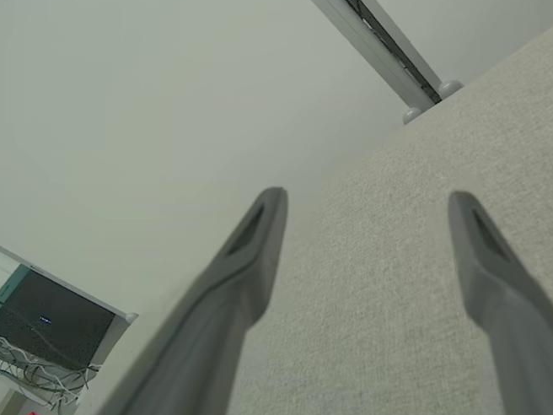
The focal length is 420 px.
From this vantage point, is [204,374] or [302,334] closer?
[204,374]

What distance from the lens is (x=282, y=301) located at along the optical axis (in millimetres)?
344

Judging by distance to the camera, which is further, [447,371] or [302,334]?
[302,334]

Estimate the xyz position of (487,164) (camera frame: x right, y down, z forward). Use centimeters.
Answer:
(13.4, -2.7, 24.4)

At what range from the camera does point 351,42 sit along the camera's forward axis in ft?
2.060

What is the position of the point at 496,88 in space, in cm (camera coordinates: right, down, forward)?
(17.6, -9.7, 30.2)

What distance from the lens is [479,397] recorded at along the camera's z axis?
164mm

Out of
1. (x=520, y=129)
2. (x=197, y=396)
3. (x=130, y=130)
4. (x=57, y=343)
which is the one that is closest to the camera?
(x=197, y=396)

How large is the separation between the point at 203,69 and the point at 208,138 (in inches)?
5.41

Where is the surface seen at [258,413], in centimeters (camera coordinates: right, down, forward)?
(-1.1, 13.2, 28.1)

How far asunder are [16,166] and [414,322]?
0.983 meters

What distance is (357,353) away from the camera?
0.778 feet

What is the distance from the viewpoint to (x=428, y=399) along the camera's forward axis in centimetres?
18.3

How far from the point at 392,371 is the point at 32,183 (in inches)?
38.67

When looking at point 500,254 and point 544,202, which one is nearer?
point 500,254

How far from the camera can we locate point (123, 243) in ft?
3.538

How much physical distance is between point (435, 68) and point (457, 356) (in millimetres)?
557

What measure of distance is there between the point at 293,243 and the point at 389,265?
15.3 cm

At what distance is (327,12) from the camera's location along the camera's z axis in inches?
23.90

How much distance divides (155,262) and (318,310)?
87.4cm

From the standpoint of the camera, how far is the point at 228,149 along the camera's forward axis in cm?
82.3

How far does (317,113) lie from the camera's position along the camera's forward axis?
724mm

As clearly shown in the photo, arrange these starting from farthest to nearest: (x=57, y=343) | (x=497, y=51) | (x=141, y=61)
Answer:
(x=57, y=343) → (x=141, y=61) → (x=497, y=51)
